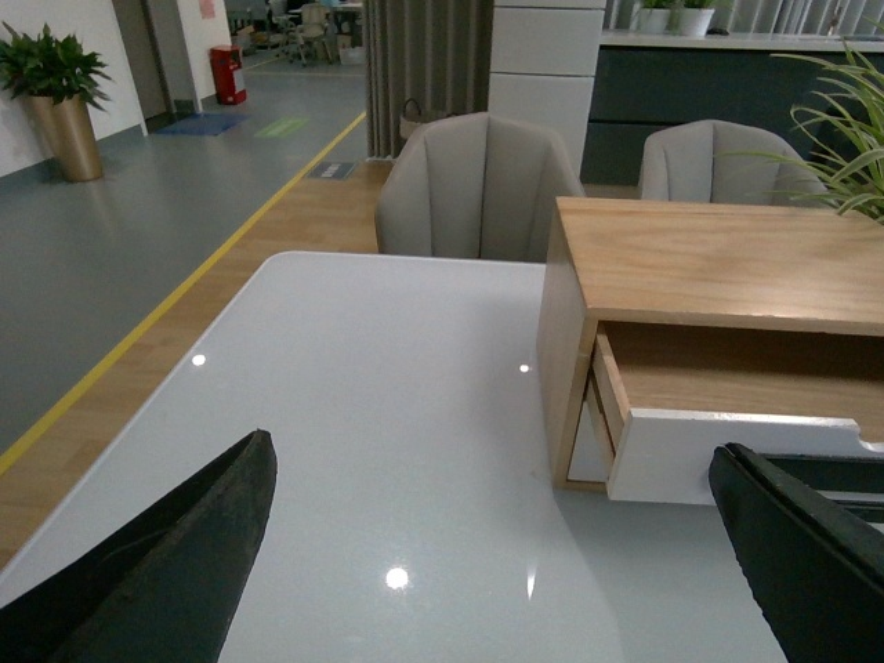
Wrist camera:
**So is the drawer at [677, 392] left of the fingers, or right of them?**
Right

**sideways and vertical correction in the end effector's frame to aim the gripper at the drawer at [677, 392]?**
Right: 18.5 centimeters; down: 19.3 centimeters

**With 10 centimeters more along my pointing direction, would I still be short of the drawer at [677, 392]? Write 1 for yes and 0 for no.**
1

